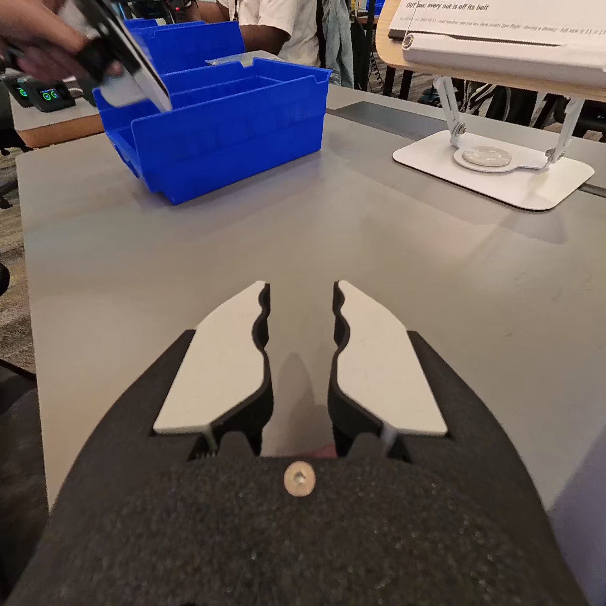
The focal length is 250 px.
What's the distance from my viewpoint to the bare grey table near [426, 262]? 254 mm
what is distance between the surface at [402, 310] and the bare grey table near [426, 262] 69 mm
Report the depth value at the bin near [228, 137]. 330 mm
